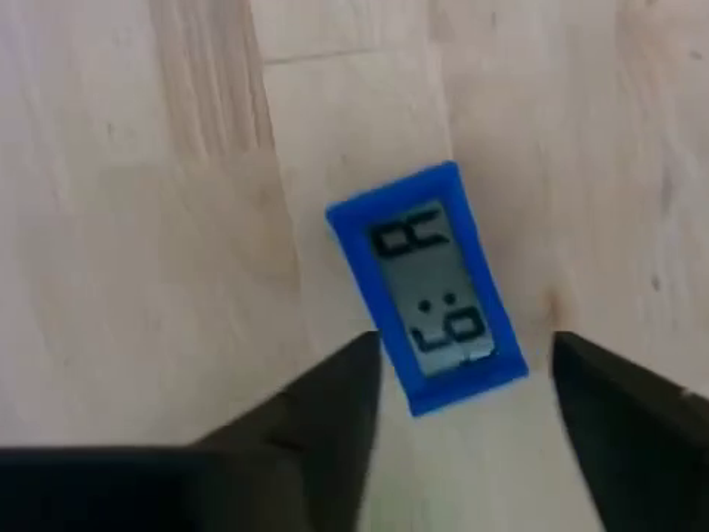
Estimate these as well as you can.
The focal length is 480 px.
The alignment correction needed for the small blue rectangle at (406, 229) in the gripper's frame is 0.014 m left and 0.023 m up.
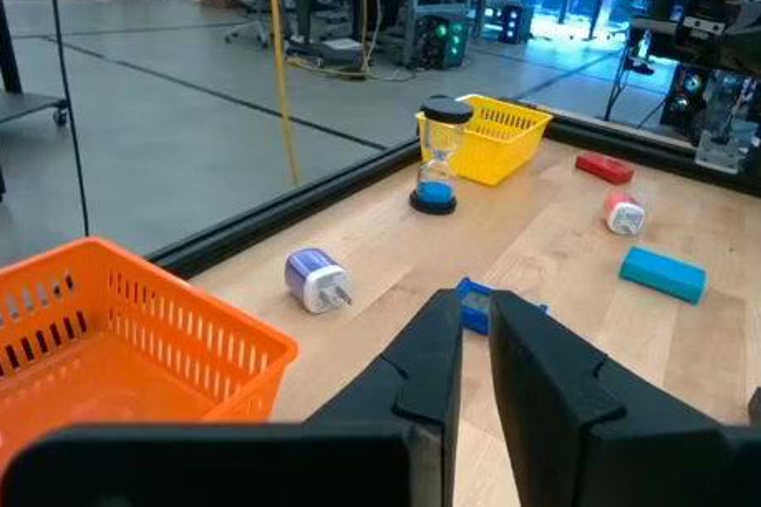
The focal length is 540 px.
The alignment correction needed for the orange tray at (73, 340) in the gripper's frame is 0.204 m left and 0.111 m down.
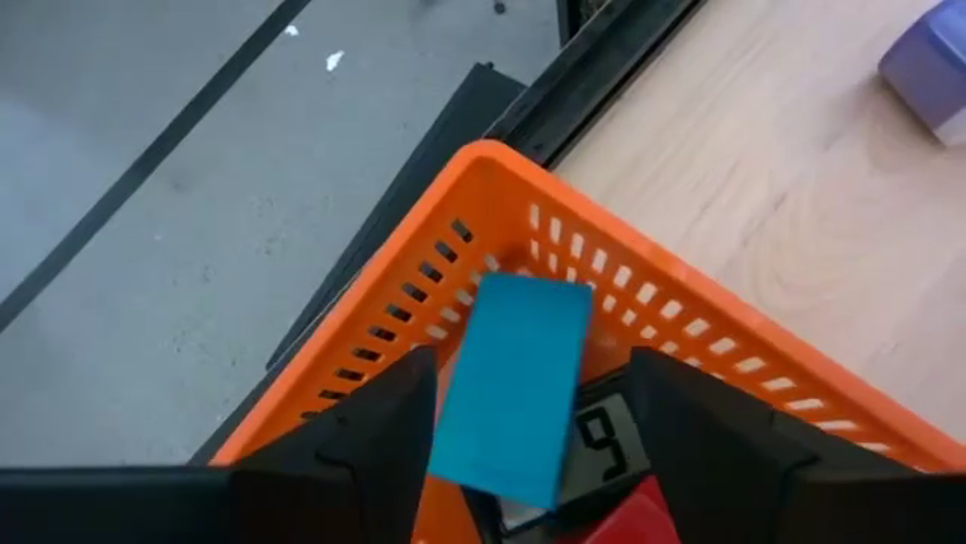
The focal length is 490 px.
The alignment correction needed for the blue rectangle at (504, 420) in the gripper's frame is 0.005 m left and 0.023 m down.
